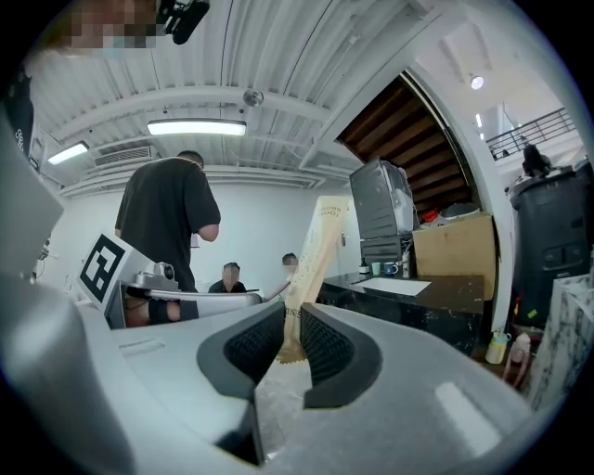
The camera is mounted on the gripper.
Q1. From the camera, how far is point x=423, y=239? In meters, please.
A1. 0.718 m

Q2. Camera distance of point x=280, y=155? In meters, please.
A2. 2.369 m

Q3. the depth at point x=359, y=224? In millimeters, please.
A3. 1544 mm

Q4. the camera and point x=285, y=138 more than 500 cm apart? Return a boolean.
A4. False

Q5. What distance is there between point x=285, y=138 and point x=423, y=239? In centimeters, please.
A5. 222.1 cm

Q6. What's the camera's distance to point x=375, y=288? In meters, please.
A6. 0.732 m

